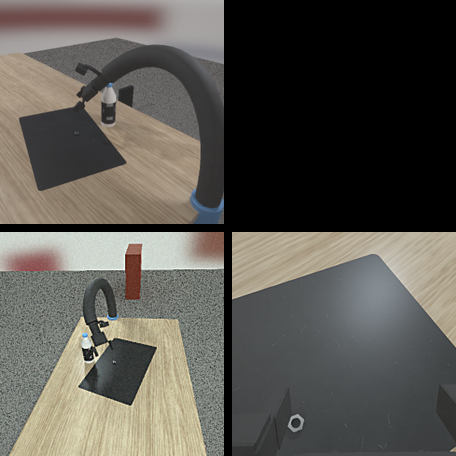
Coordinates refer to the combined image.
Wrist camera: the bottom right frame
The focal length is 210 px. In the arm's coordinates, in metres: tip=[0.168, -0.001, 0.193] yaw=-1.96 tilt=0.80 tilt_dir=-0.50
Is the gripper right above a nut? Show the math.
Nut: pixel (301, 425)
Where the gripper would land if it went straight down: (345, 418)
Gap right in the image ≈ -0.049 m
Gap up in the image ≈ -0.007 m
Image right, in the arm's axes = (cos(yaw), sin(yaw)) = (cos(-1.96), sin(-1.96)) = (-0.379, -0.925)
Image up, in the arm's axes = (-sin(yaw), cos(yaw)) = (0.925, -0.379)
Move = gap right × image right + gap up × image up = -0.049 × (-0.379, -0.925) + (-0.007) × (0.925, -0.379) = (0.012, 0.048) m
Target = tip + move = (0.168, -0.001) + (0.012, 0.048) = (0.180, 0.047) m
Distance to move = √(0.012² + 0.048²) = 0.049 m
Lined up (within 0.02 m)? 0.049 ≥ 0.02, so no
